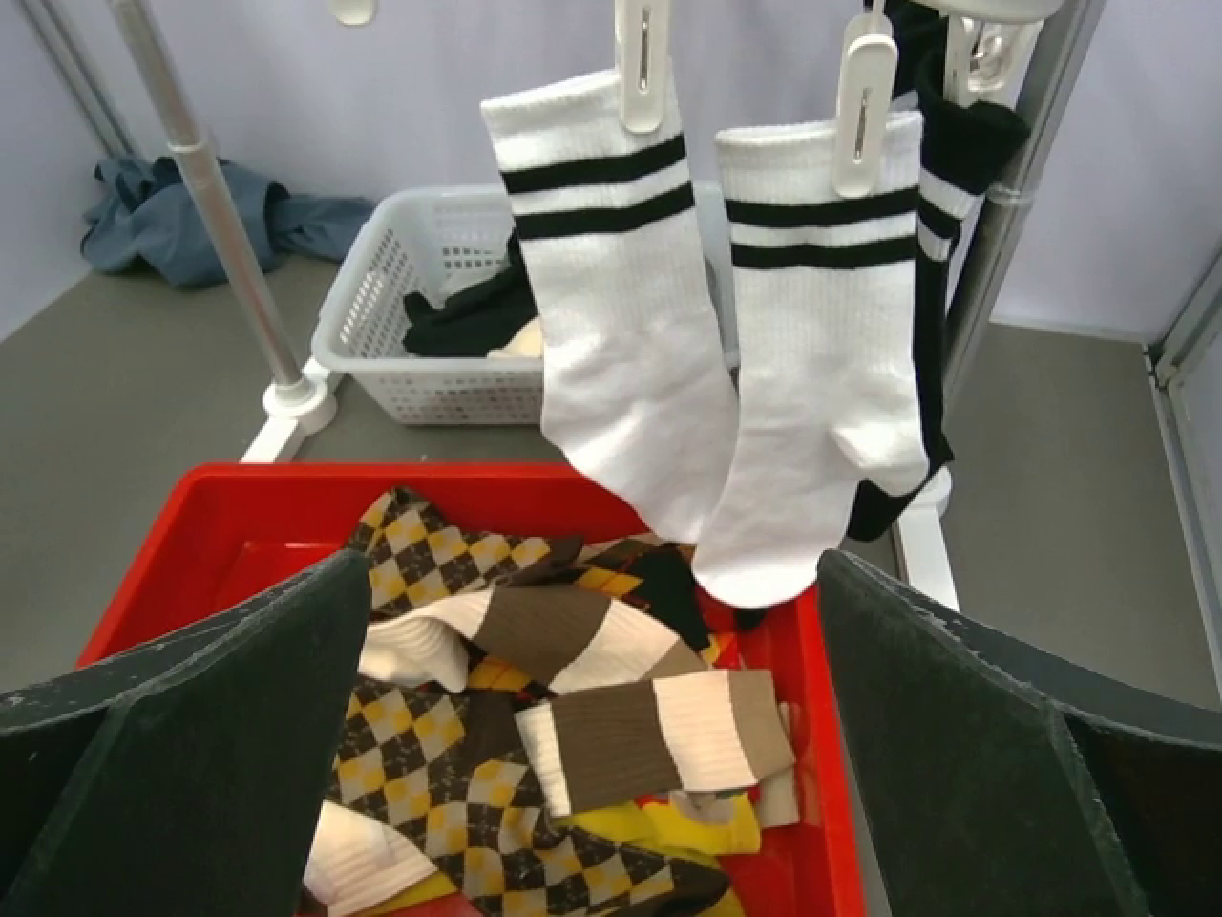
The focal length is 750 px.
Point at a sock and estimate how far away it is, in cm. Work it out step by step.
Pixel: (638, 392)
Edges: (543, 327), (710, 295)
Size in pixels = √((710 - 543)² + (327 - 295)²) = 170 px
True size ≈ 7.0 cm
Depth = focal length · true size / size in pixels = 750 · 7.0 / 170 = 30.9 cm
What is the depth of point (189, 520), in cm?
51.8
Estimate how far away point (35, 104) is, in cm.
83.5
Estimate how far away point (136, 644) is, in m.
0.465
